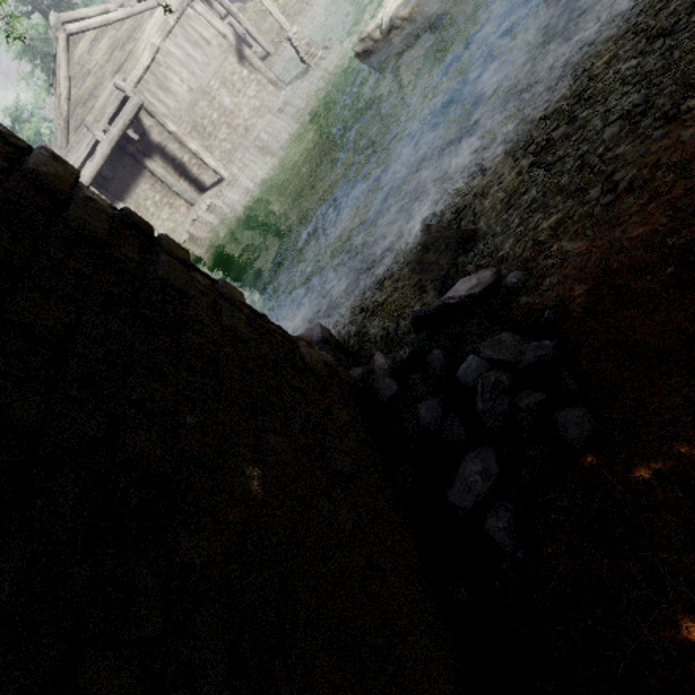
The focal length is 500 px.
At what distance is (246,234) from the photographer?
895 inches

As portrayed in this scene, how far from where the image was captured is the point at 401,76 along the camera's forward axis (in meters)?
18.4

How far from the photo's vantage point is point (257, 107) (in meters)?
26.2

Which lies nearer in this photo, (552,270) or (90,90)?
(552,270)

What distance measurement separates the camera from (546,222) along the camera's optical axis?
7585 mm

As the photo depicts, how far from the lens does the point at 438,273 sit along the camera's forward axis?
30.6 ft

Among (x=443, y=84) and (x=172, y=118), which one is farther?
(x=172, y=118)

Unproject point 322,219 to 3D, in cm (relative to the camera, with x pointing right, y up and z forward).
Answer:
(-91, 426, 1743)

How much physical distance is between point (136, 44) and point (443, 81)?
15409mm

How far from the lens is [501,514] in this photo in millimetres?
4929

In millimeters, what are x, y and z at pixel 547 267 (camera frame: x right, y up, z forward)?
(2600, 1032, 6885)

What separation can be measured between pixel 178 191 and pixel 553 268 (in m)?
23.3

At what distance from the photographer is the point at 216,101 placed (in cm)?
2543

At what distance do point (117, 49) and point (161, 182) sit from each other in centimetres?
559

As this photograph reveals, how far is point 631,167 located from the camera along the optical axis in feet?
22.2

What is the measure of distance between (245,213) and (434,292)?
55.7ft

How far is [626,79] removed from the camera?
8309 mm

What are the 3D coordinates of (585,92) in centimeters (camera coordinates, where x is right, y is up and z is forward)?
(396, 425, 912)

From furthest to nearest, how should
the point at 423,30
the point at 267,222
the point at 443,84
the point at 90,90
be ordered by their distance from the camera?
the point at 90,90 → the point at 267,222 → the point at 423,30 → the point at 443,84

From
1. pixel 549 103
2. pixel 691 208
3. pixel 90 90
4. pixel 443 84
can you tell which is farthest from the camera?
pixel 90 90

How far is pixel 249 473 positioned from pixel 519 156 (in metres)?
8.29

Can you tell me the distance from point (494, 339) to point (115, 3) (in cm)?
2932

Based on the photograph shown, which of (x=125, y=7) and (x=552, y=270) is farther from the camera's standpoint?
(x=125, y=7)
